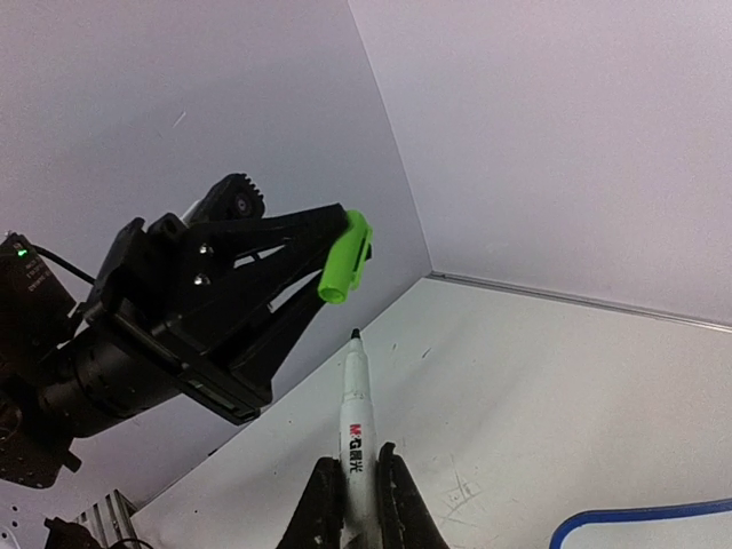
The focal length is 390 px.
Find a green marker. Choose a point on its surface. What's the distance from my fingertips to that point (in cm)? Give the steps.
Where the fingertips would meet: pixel (365, 475), depth ~ 9.4 cm
Green marker: pixel (347, 257), depth ~ 15.4 cm
Forward = object depth - fingertip depth = 15.4 - 9.4 = 6.0 cm
Right of the fingertips ~ -0.6 cm
Down from the fingertips ~ -5.9 cm
Distance = sqrt(forward**2 + right**2 + down**2) = sqrt(6.0**2 + (-0.6)**2 + (-5.9)**2) = 8.4 cm
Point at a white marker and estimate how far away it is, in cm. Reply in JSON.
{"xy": [357, 408], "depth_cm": 10.4}
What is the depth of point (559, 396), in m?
0.437
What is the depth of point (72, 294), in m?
0.424
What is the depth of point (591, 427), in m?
0.376
